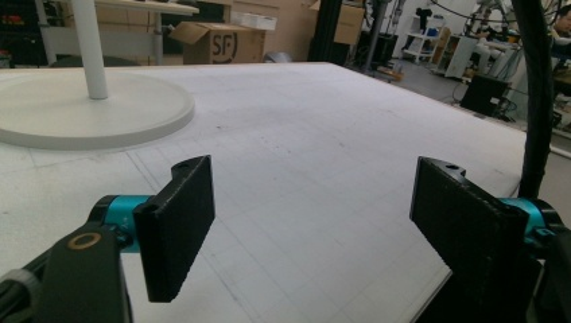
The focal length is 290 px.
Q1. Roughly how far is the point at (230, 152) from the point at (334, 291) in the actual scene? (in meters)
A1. 0.173 m

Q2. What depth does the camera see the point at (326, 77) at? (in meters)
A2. 0.658 m

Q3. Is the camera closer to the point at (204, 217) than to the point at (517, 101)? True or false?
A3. True

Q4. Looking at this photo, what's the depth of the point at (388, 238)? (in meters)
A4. 0.224 m

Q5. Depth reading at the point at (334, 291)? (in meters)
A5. 0.175 m

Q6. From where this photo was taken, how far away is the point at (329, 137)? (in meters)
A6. 0.370 m

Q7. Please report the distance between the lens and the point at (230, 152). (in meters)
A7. 0.298 m

